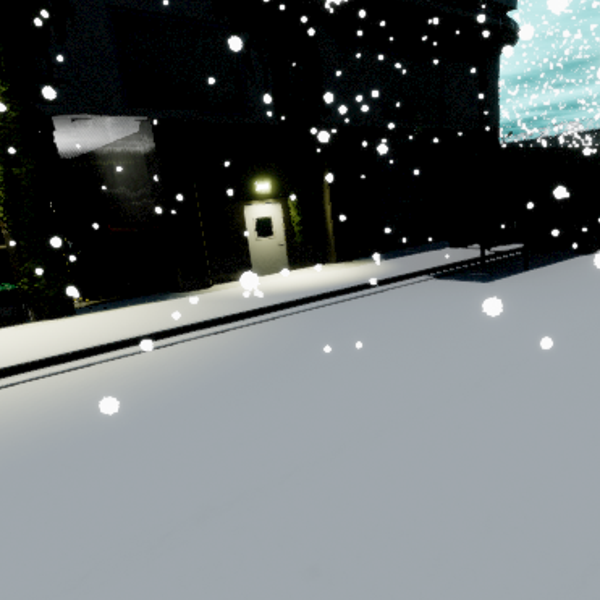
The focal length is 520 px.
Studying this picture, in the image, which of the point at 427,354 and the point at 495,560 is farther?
the point at 427,354

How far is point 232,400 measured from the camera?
7.46 metres

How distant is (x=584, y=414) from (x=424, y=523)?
109 inches

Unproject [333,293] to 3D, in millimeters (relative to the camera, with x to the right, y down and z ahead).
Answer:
(975, -114, 14053)

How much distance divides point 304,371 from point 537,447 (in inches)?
163

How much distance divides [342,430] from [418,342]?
3751 mm

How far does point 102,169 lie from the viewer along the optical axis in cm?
2113

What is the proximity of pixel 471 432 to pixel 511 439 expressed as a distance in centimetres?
45

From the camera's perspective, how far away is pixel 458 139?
23.9 meters

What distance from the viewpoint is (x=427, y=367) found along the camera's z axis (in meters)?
7.80

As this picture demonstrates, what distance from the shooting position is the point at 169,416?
7175 millimetres

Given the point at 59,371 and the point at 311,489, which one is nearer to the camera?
the point at 311,489

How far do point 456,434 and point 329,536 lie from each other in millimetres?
2160

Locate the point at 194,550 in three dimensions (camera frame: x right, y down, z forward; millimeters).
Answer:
(-838, 2045, 4146)

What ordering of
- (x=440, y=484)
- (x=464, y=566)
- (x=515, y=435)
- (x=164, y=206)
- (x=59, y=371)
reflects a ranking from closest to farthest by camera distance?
(x=464, y=566) → (x=440, y=484) → (x=515, y=435) → (x=59, y=371) → (x=164, y=206)

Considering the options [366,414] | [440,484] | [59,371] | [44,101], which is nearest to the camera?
[440,484]

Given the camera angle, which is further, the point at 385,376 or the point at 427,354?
the point at 427,354

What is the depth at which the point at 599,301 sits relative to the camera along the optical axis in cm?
1068

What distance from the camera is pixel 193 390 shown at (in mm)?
8105

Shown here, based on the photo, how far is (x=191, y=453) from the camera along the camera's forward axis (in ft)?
19.5

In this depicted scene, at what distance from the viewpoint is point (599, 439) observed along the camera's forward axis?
16.3 ft

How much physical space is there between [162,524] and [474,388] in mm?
4235

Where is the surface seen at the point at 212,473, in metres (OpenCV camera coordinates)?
(-0.89, 1.83, 5.39)
